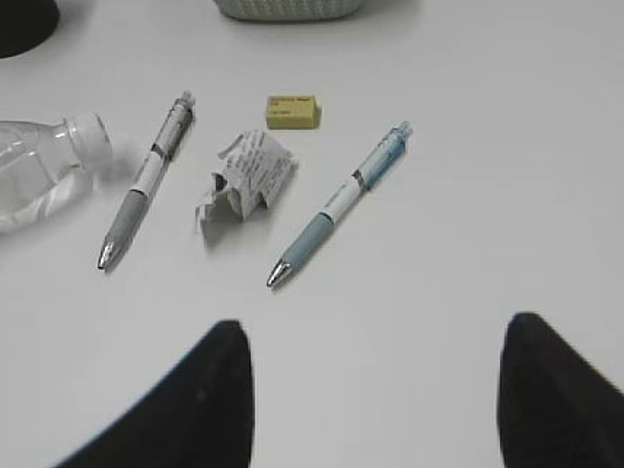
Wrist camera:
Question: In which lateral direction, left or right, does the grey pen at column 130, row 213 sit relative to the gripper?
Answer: Left.

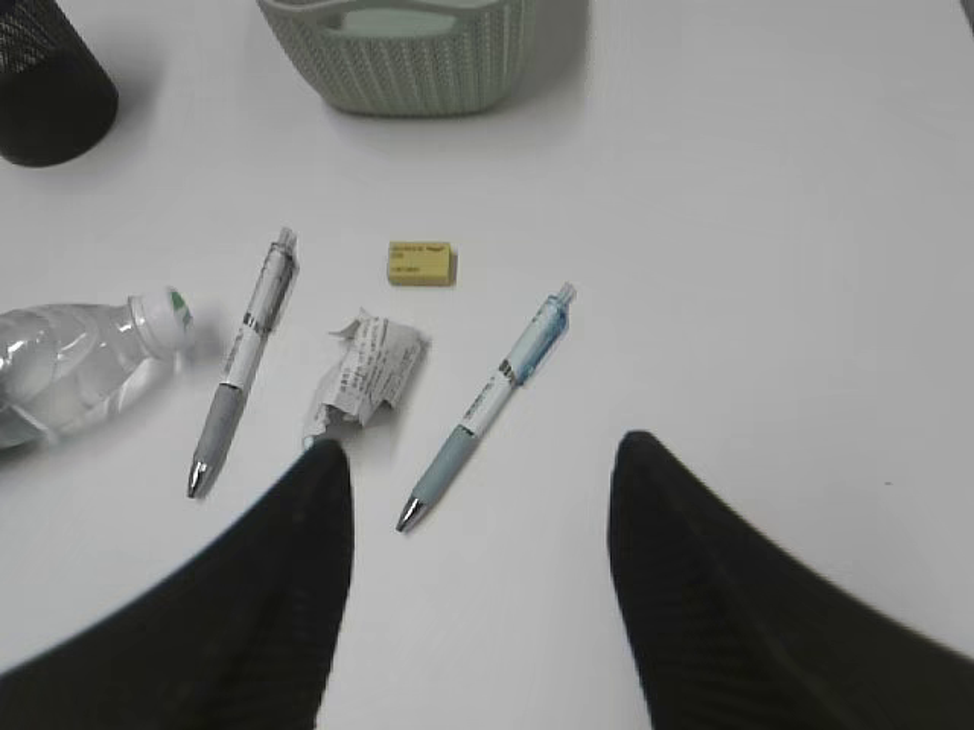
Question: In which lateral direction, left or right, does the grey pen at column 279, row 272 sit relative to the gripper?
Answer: Left.

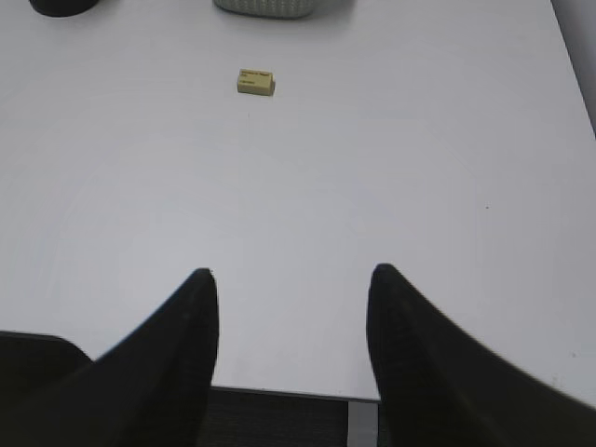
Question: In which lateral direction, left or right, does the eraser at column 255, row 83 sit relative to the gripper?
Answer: Left.

